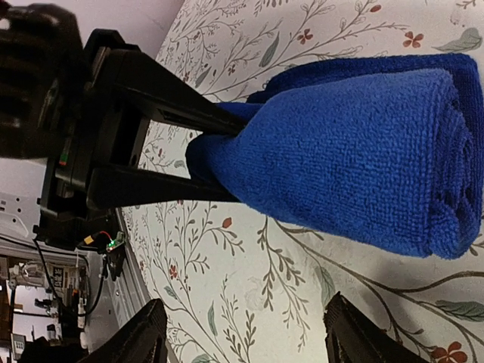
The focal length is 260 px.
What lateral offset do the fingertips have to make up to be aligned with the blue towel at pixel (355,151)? 0.029 m right
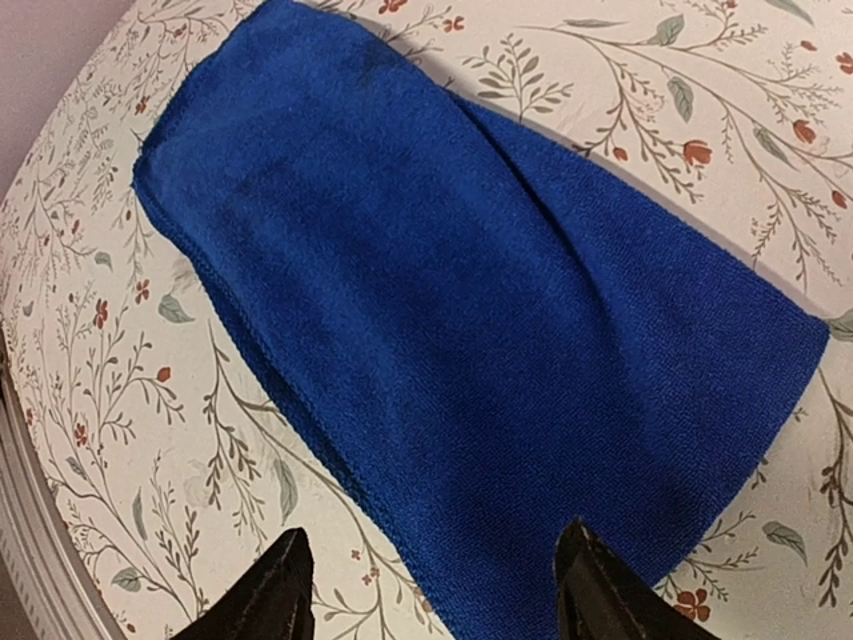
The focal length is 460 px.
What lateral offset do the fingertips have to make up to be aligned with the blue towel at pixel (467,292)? 0.011 m right
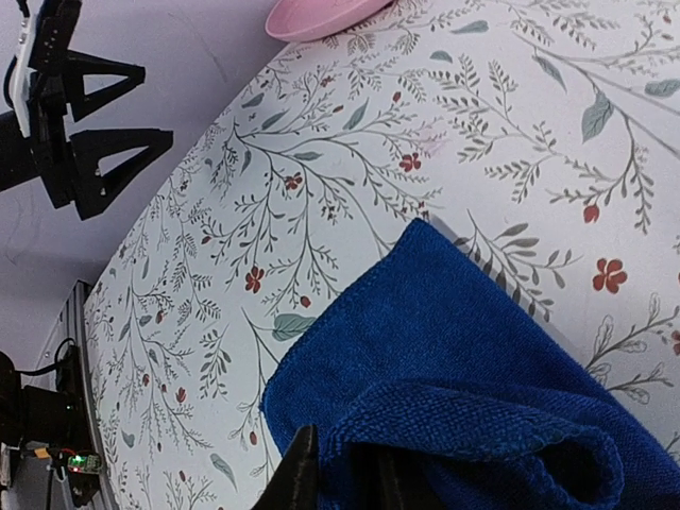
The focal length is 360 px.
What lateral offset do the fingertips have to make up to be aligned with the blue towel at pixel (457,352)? 0.049 m right
